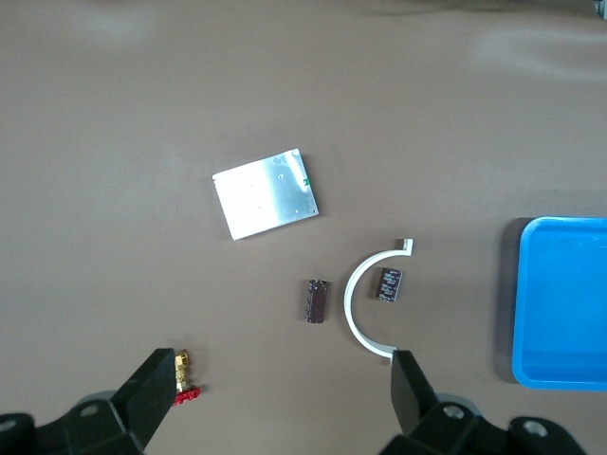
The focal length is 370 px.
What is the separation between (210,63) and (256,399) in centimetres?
52.7

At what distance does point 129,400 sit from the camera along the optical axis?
0.115 m

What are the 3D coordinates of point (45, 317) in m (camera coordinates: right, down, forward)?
(-0.411, 0.135, 0.573)

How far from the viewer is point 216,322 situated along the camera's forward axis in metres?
0.577

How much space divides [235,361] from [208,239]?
7.81 inches

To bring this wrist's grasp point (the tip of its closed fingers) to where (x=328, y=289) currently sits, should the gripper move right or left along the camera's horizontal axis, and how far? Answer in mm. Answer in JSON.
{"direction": "right", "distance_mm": 45}

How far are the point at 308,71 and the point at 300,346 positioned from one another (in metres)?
0.425

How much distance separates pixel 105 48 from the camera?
55.2cm

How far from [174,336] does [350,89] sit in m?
0.471

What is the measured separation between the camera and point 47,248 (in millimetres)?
567

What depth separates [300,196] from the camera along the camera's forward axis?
0.530 m

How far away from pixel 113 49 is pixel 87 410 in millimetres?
601

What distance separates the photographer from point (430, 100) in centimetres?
56.0

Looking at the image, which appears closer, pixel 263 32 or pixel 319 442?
pixel 263 32

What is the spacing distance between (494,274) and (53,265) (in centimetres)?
69.1

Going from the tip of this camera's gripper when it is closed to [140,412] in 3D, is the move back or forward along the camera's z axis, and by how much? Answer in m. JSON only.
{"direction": "back", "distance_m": 0.044}

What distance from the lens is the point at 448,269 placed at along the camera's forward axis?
57.5 centimetres

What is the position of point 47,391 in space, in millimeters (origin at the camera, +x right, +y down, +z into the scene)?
(-411, 254, 579)

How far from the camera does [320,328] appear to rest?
1.898 feet

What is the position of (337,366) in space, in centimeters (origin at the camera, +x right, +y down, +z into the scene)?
(4.9, 21.4, 58.2)

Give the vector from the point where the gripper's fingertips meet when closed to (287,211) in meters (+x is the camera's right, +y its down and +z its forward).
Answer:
(-0.017, -0.091, 0.368)

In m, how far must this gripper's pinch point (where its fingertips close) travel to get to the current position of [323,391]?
0.463

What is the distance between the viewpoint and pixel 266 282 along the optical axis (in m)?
0.574
